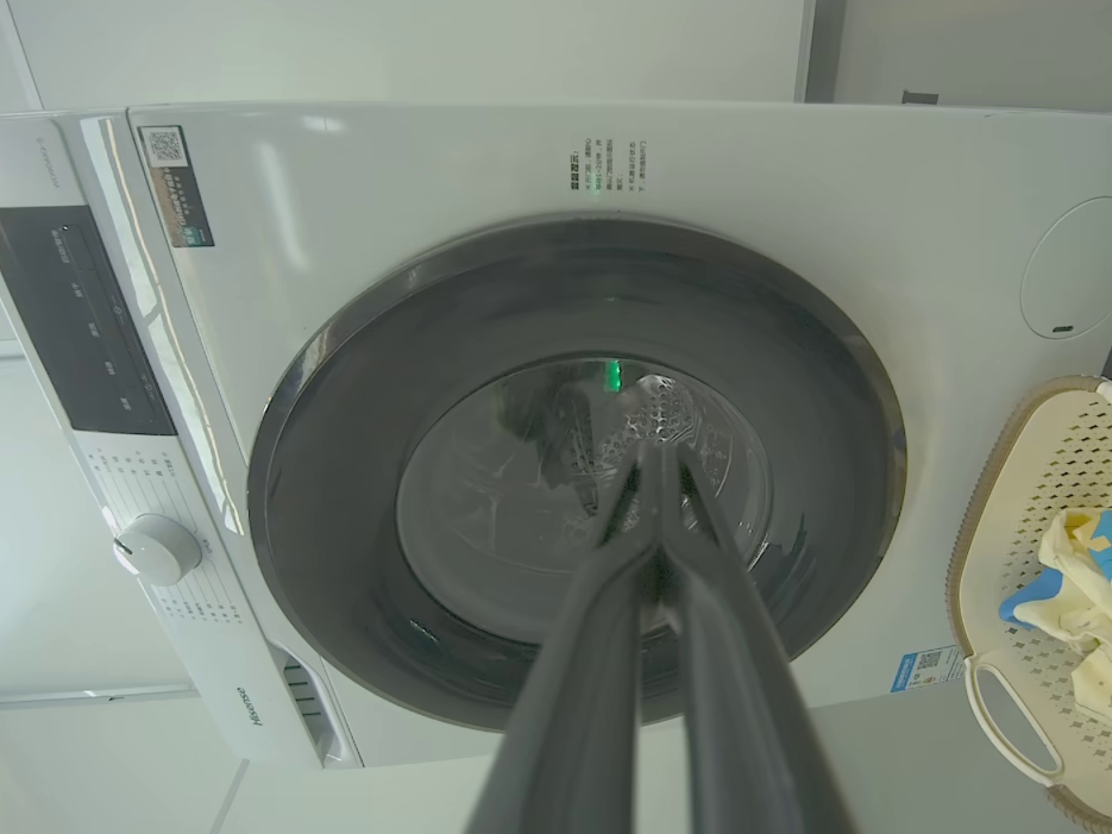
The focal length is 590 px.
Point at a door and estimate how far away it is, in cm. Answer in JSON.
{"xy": [355, 478], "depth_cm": 36.2}
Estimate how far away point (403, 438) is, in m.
0.37
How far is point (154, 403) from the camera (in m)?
0.34
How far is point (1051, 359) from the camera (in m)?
0.44
